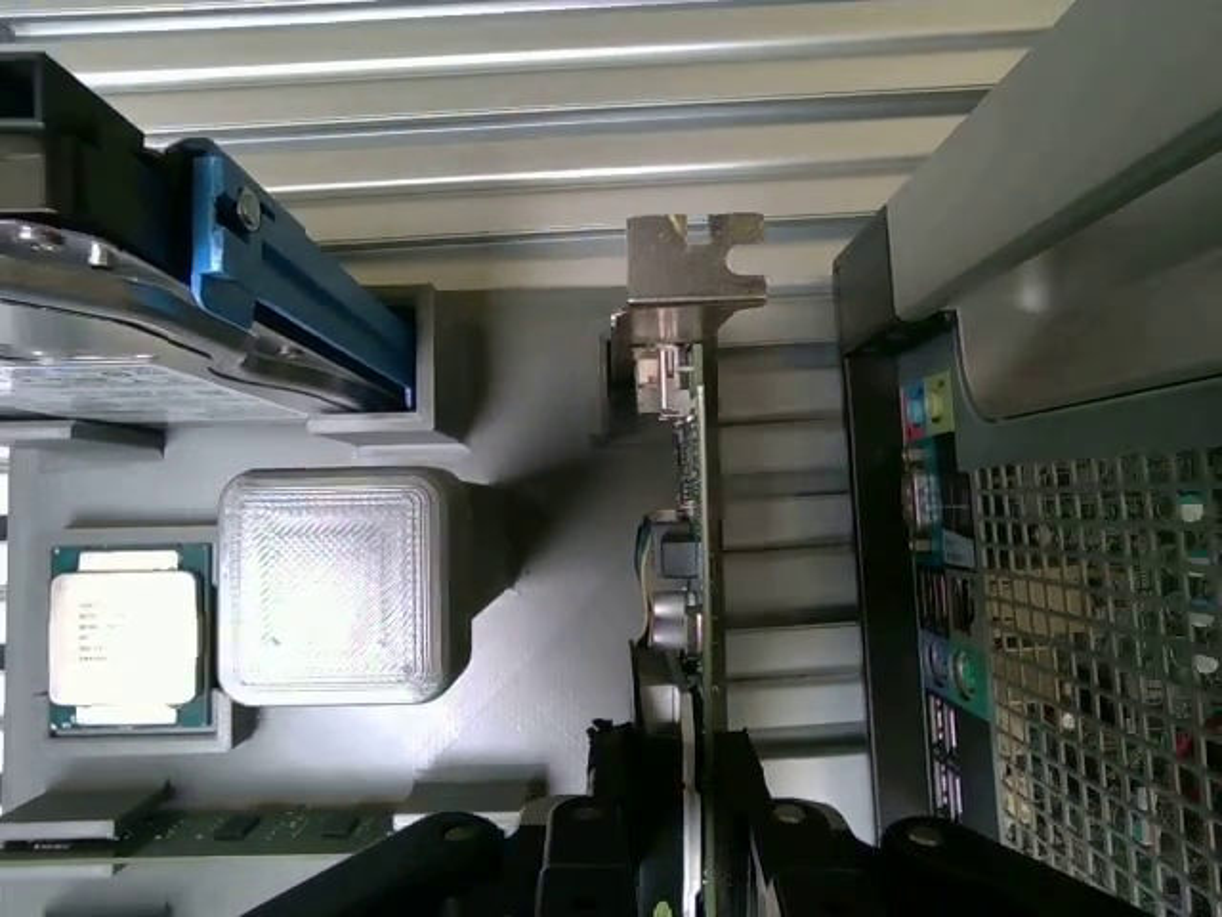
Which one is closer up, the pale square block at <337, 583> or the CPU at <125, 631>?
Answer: The pale square block
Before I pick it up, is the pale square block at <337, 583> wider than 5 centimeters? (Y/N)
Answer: N
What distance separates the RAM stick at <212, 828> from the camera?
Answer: 21.0 centimeters
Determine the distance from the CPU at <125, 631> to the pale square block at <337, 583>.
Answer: 16.6 centimeters
